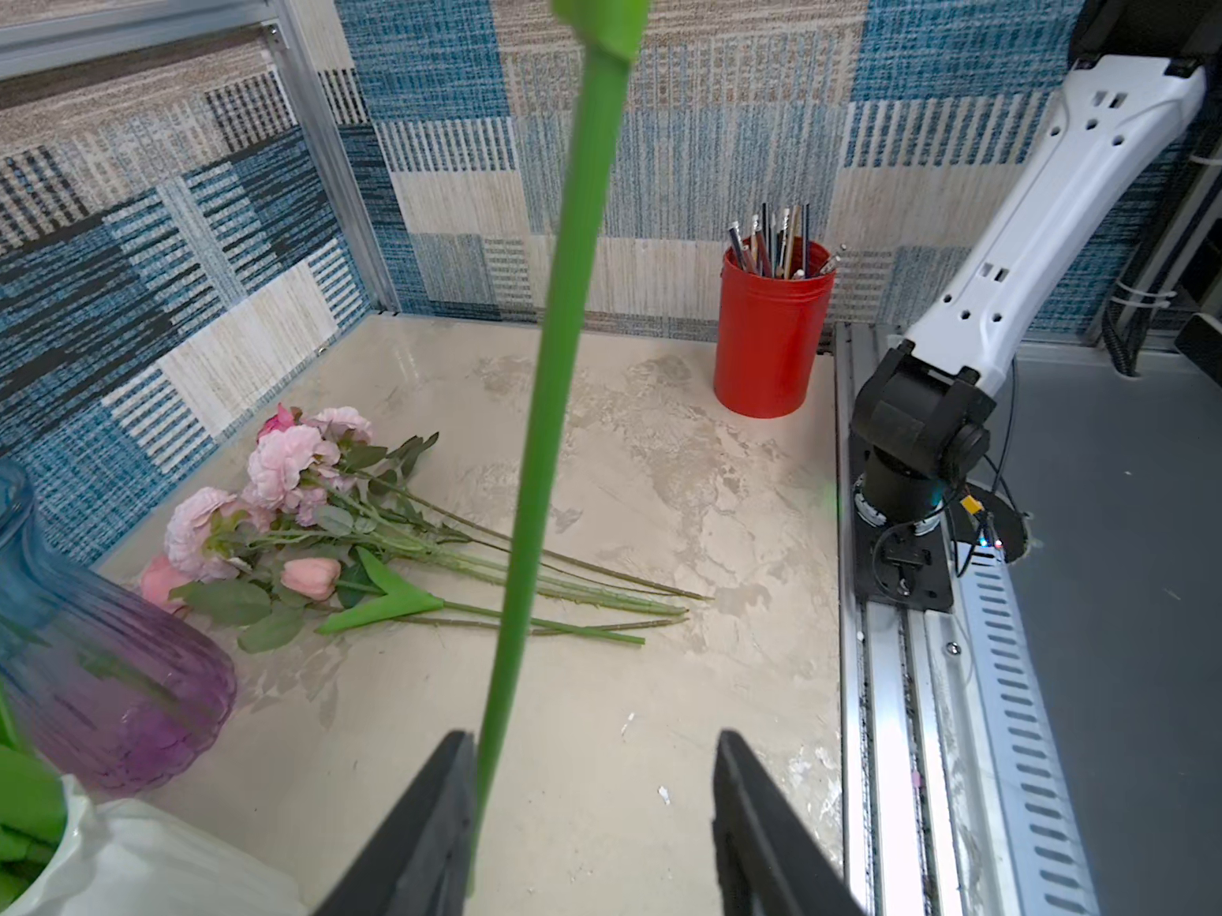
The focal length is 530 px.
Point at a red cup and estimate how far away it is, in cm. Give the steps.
Position in the image: (772, 313)
Endpoints: (745, 415), (776, 279)
Size in the image = sqrt((776 - 745)^2 + (415 - 279)^2) = 139 px
Physical size ≈ 14.9 cm
Depth = focal length * physical size / size in the image = 530 * 14.9 / 139 = 56.8 cm
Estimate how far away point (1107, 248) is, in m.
0.579
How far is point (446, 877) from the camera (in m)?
0.071
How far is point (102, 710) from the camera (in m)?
0.326
